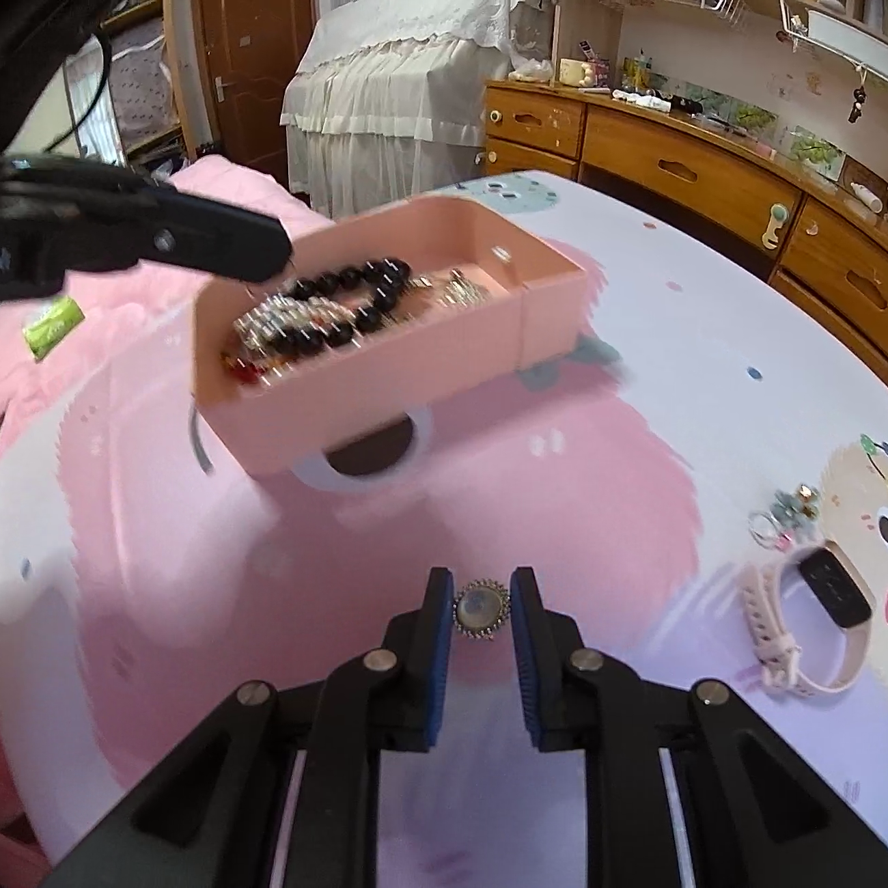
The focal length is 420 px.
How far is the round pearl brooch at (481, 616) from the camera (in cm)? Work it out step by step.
Real size ~ 1.8 cm
Opposite edges: (481, 580), (481, 639)
Apparent size = 639 - 580 = 59 px
Depth = focal length * real size / apparent size = 420 * 1.8 / 59 = 12.8 cm
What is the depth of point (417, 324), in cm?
15.1
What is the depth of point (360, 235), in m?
0.221
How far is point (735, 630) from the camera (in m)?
0.133
